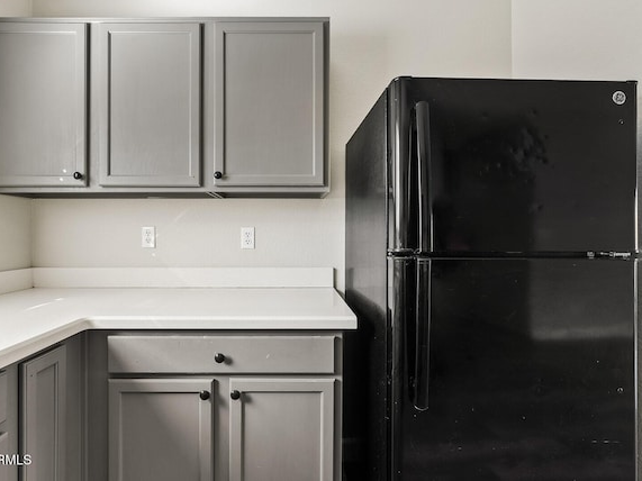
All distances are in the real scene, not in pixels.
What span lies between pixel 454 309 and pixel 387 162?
0.46m

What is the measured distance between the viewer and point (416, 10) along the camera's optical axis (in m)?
2.34

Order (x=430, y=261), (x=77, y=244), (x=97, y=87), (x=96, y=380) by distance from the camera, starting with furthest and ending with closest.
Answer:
(x=77, y=244)
(x=97, y=87)
(x=96, y=380)
(x=430, y=261)

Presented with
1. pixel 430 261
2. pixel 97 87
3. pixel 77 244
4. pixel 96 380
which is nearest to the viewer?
pixel 430 261

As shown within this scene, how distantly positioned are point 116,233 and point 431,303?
172cm

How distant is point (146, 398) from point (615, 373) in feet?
4.84

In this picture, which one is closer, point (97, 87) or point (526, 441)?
point (526, 441)

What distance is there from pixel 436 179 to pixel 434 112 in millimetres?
185

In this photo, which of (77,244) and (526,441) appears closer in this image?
(526,441)

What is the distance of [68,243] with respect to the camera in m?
2.28

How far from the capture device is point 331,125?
2320mm

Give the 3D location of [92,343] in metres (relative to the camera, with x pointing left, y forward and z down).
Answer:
(0.81, 1.58, 0.36)

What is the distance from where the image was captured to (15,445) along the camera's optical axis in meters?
1.25

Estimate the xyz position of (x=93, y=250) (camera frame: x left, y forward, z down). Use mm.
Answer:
(1164, 2280, 49)

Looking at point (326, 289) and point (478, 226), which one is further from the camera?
point (326, 289)

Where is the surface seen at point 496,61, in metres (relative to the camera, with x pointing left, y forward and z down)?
(-0.92, 2.38, -0.94)

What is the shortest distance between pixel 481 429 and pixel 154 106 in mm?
1745

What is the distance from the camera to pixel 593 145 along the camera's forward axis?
4.20 feet

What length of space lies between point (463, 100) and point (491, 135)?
0.41ft

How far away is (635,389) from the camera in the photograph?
129 centimetres

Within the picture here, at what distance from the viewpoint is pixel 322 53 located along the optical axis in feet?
6.41

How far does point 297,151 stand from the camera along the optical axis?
196cm

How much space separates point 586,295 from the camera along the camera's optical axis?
4.20 ft
